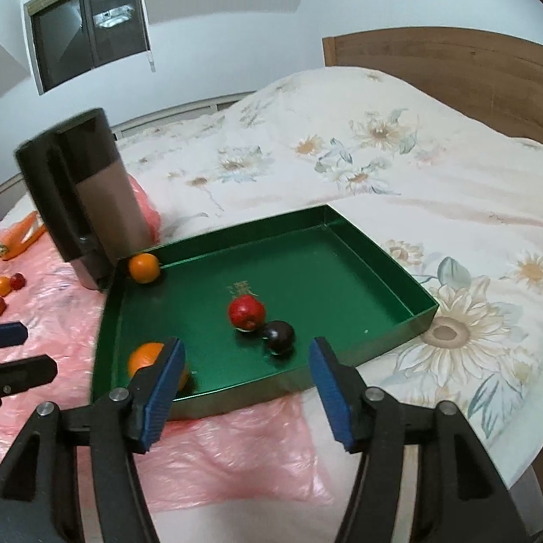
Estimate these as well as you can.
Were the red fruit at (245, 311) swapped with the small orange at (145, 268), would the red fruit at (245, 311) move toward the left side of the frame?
yes
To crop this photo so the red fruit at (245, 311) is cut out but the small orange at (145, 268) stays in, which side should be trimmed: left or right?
right
